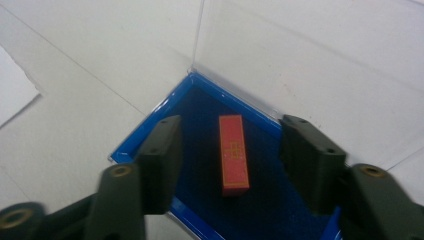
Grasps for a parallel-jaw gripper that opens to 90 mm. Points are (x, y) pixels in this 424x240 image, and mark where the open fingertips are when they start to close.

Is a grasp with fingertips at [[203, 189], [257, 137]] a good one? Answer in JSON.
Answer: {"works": true}

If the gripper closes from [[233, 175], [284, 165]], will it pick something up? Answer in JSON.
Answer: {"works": false, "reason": "finger_hits_object"}

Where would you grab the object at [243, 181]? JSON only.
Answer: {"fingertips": [[200, 161], [257, 157]]}

